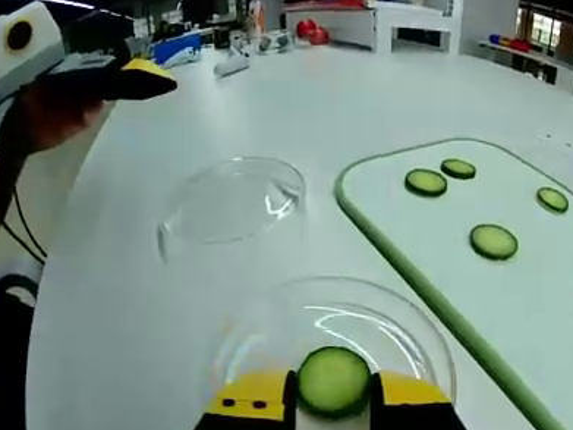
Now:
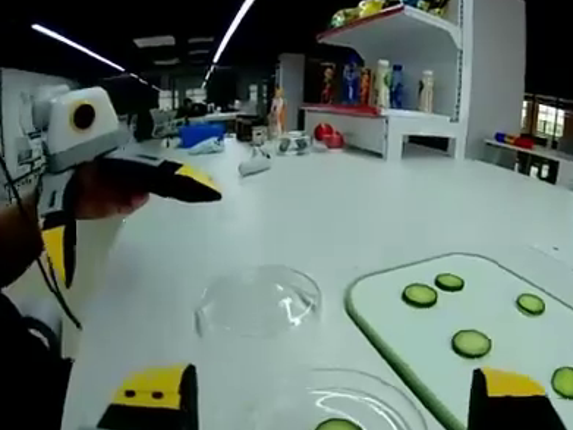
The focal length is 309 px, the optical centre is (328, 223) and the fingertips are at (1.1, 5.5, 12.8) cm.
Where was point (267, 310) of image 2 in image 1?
[242, 207]
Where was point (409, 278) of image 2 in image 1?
[411, 163]
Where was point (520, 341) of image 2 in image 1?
[547, 243]
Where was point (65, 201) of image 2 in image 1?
[2, 131]
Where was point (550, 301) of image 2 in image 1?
[572, 199]
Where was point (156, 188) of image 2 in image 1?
[107, 94]
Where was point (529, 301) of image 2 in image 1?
[551, 196]
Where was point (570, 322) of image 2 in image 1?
out of view
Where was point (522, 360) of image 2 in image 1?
[552, 266]
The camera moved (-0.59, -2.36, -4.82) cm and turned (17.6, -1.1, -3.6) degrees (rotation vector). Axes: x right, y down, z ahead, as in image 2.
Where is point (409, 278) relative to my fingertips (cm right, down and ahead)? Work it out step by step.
Same point in image 1: (411, 163)
Lens distortion: too large to triangulate
Estimated depth ≈ 31.0 cm
Right of the camera ≈ 8.4 cm
Down from the camera ≈ 5.7 cm
From the fingertips = (right, down, depth) - fingertips = (8.4, 5.7, 31.0) - (1.1, 5.5, 12.8) = (7.3, 0.2, 18.2) cm
Would closing now pinch that exact spot? no
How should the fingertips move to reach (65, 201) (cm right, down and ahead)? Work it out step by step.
Same point in image 1: (2, 131)
Lens distortion: too large to triangulate
Estimated depth ≈ 17.9 cm
Right of the camera ≈ -21.0 cm
Down from the camera ≈ -1.7 cm
From the fingertips = (right, down, depth) - fingertips = (-21.0, -1.7, 17.9) - (1.1, 5.5, 12.8) = (-22.1, -7.2, 5.1) cm
Would closing now pinch that exact spot? no
